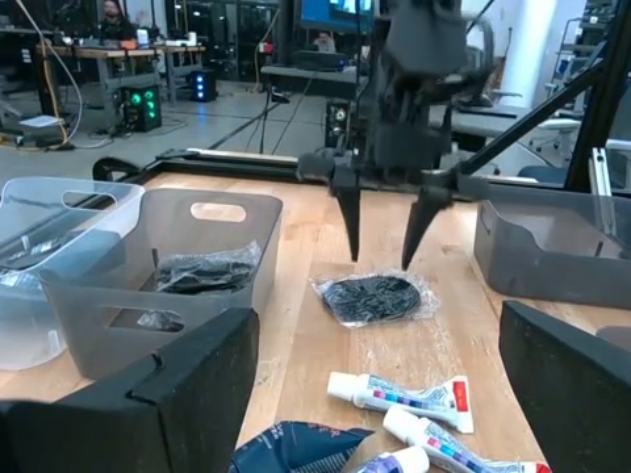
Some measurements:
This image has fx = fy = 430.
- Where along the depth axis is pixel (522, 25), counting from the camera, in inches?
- 158.9 inches
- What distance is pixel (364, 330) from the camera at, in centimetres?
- 38.8 centimetres
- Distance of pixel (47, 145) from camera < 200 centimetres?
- no
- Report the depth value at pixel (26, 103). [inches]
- 161.0 inches
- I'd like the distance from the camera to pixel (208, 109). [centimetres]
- 460.6 centimetres
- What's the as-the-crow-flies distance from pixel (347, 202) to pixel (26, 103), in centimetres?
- 473.1 centimetres
